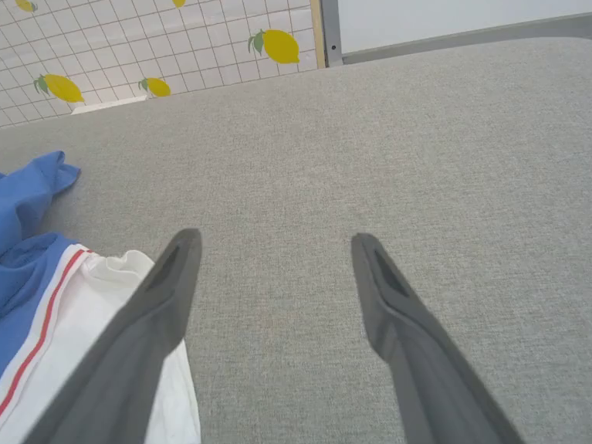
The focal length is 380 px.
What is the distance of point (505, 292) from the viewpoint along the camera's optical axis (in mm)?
223

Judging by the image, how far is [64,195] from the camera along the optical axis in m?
0.313

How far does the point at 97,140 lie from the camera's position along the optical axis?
0.373 m

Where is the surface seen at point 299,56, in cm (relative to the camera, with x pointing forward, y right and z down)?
(81.6, 0.9, -35.8)

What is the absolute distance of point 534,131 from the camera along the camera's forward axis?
1.000 ft

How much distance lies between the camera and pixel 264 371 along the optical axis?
0.209 m

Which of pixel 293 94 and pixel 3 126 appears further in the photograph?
pixel 3 126

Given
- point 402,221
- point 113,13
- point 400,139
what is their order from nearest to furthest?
point 402,221 < point 400,139 < point 113,13

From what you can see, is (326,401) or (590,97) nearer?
(326,401)

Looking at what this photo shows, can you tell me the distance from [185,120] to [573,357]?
13.89 inches

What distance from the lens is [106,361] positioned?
6.5 centimetres

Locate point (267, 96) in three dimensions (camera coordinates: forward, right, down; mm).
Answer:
(385, -29, -129)

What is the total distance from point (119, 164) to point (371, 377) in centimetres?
27.7

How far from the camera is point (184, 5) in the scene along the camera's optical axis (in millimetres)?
733

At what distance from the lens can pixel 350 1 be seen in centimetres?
83.3

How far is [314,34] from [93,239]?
26.64 inches

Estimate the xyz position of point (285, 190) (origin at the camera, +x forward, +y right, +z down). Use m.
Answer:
(0.291, -0.008, -0.024)

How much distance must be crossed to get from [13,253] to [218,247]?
0.146m

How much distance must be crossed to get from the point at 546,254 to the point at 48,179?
0.358 metres

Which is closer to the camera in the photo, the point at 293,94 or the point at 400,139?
the point at 400,139

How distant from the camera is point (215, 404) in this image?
0.202 metres

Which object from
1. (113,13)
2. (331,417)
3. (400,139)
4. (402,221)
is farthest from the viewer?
(113,13)

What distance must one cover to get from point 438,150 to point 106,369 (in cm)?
28.9
